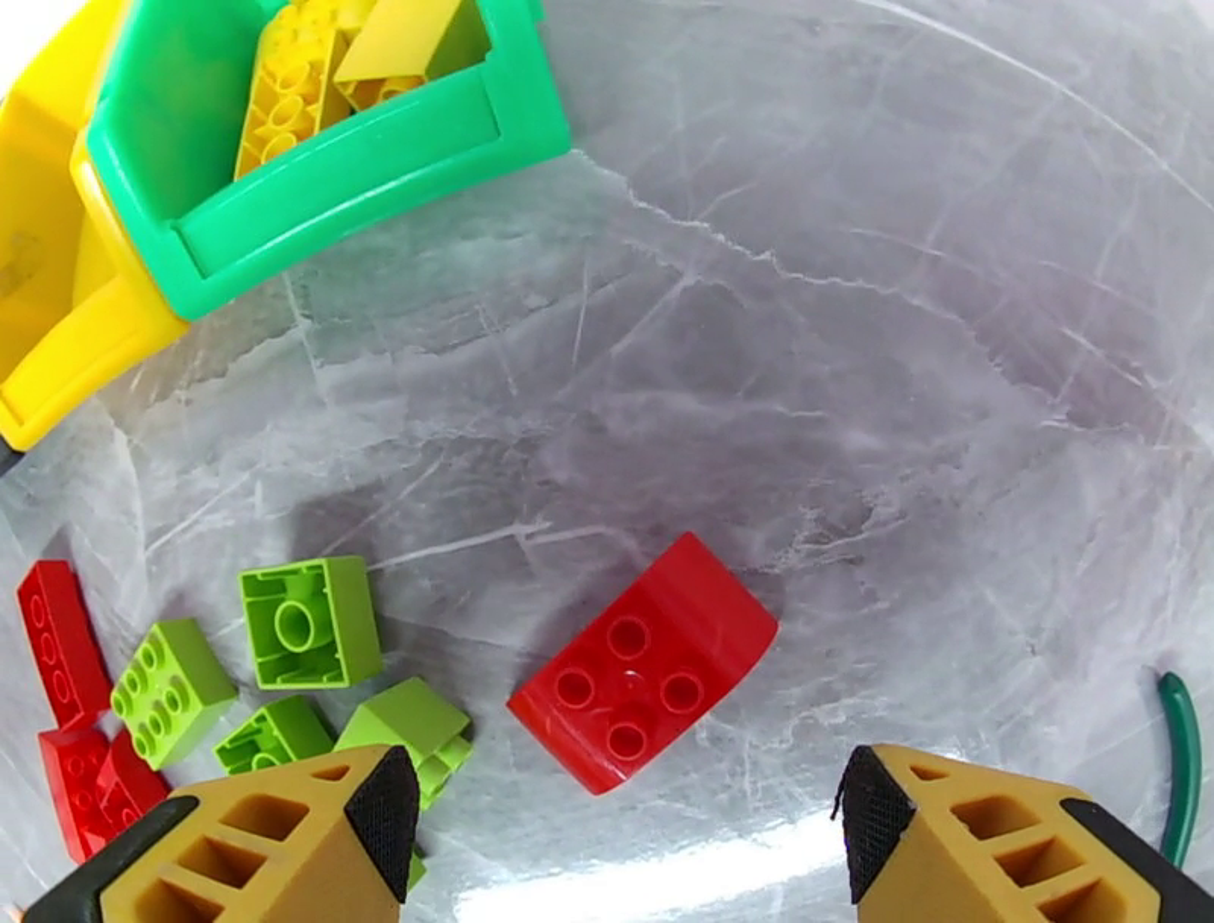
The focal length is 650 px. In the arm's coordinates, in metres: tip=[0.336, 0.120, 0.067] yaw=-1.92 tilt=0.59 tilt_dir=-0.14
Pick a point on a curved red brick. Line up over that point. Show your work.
Curved red brick: pixel (645, 665)
Where the gripper would land: (662, 714)
Error right in the picture ≈ -0.004 m
Error up in the picture ≈ 0.010 m
Picture right, in the arm's axes = (cos(yaw), sin(yaw)) = (cos(-1.92), sin(-1.92)) = (-0.342, -0.940)
Picture up, in the arm's axes = (-sin(yaw), cos(yaw)) = (0.940, -0.342)
Move = error right × picture right + error up × picture up = -0.004 × (-0.342, -0.940) + 0.010 × (0.940, -0.342) = (0.011, 0.000) m
Goal = tip + move = (0.336, 0.120) + (0.011, 0.000) = (0.347, 0.120) m
Distance to move = √(0.011² + 0.000²) = 0.011 m
Lined up before moving (within 0.02 m)? 0.011 < 0.02, so yes
